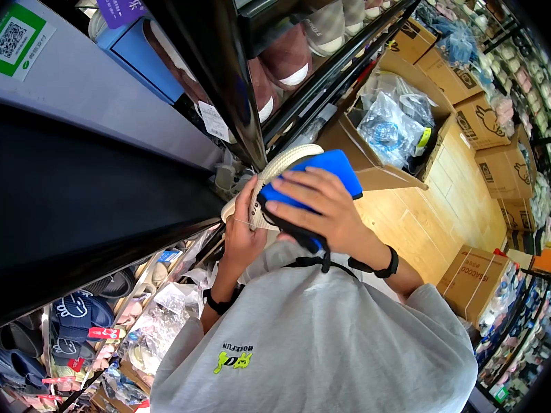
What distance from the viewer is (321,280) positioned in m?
0.36

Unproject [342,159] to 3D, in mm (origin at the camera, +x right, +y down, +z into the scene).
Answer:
(102, -72, 305)

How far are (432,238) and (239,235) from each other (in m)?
2.05

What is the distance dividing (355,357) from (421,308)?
0.19m

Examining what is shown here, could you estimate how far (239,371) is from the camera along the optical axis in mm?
193

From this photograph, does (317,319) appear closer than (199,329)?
Yes

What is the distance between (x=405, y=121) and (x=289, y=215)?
0.82 meters

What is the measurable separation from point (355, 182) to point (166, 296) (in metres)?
0.82

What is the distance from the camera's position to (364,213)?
1.56 meters

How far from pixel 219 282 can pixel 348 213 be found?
27.2cm

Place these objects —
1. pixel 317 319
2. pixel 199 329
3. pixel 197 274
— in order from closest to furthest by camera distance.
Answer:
pixel 317 319 → pixel 199 329 → pixel 197 274

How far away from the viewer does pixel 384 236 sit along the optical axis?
1.58 metres

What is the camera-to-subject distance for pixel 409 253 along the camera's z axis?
1572 mm

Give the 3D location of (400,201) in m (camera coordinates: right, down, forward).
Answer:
(1.068, -0.042, 1.575)

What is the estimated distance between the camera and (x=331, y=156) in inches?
11.87

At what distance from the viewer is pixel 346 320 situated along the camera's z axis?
0.28m

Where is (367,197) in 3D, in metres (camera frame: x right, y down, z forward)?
(0.716, -0.071, 1.545)

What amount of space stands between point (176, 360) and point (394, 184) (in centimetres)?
102.3

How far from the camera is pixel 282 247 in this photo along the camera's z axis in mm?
500

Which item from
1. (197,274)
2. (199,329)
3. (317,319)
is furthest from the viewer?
(197,274)

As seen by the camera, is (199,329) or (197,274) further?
(197,274)

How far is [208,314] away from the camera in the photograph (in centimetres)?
39.3
